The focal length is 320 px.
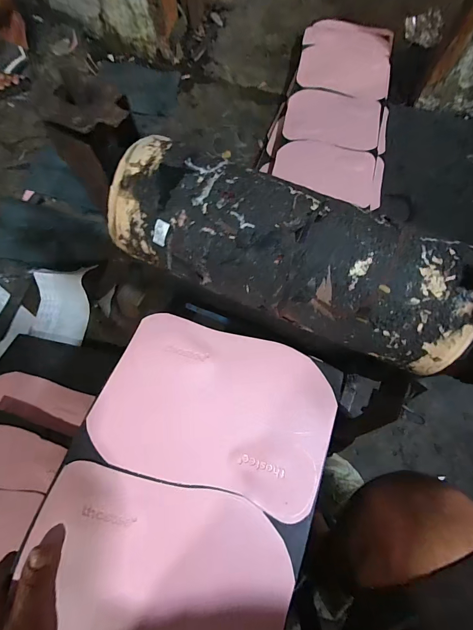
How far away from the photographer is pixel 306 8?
107.4cm

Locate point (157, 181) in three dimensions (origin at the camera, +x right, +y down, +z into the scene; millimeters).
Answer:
(-71, -121, 290)

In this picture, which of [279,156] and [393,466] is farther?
[279,156]

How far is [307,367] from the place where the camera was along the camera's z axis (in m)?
0.403

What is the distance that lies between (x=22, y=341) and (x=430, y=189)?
114.6 cm

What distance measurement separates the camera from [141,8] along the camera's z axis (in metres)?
0.855

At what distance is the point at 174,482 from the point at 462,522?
0.858 ft

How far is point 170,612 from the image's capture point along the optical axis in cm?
31.5

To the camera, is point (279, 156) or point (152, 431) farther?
point (279, 156)

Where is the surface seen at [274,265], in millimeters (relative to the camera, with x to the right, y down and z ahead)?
(33, -44, 282)

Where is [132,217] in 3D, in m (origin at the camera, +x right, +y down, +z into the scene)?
(-0.098, -0.091, 0.302)

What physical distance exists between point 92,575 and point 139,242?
324 mm

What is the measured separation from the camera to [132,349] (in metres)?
0.379

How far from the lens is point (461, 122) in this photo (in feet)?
2.930

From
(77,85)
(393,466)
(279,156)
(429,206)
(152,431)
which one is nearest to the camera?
(77,85)

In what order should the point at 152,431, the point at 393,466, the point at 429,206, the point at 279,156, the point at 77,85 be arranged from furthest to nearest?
the point at 429,206 → the point at 279,156 → the point at 393,466 → the point at 152,431 → the point at 77,85

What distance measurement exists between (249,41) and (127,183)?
3.489 ft

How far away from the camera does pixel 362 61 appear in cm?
91.5

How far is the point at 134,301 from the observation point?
0.482m

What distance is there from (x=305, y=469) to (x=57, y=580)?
0.265m

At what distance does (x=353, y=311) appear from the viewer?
0.277m

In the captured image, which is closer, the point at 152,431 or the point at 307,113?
the point at 152,431

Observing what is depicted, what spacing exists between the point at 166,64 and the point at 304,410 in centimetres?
109.6
